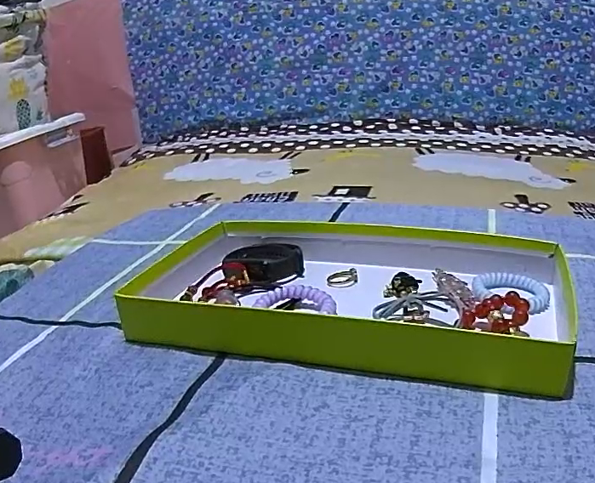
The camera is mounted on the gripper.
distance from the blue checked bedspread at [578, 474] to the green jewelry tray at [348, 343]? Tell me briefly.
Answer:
approx 13.4 centimeters
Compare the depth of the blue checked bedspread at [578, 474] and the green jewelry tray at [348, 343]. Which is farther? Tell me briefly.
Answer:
the green jewelry tray
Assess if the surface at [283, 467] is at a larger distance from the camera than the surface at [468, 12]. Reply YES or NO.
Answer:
NO
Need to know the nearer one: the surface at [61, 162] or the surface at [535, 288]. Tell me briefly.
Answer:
It's the surface at [535, 288].
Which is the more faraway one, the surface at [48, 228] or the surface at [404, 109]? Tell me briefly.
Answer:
Farther: the surface at [404, 109]
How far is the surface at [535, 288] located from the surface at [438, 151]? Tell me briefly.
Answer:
Roughly 94.6 centimeters in a straight line.
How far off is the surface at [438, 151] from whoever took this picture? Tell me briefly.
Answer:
123.7 centimeters from the camera.
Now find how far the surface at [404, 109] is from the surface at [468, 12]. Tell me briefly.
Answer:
About 35.9 centimeters, straight-line.
